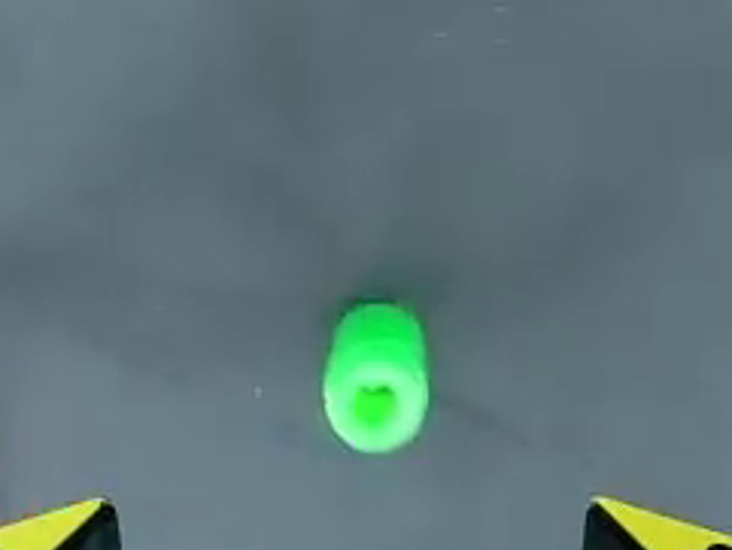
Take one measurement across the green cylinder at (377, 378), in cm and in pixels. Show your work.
Actual span: about 2.4 cm
Edges: (323, 378), (429, 378)
Span in pixels = 429 - 323 = 106 px
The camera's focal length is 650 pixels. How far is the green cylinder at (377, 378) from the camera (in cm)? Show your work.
Depth = focal length * actual span / span in pixels = 650 * 2.4 / 106 = 14.7 cm
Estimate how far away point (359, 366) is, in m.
0.14
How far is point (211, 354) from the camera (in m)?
0.20
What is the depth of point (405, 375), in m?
0.14
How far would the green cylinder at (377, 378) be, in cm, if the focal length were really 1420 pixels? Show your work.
Depth = focal length * actual span / span in pixels = 1420 * 2.4 / 106 = 32.2 cm
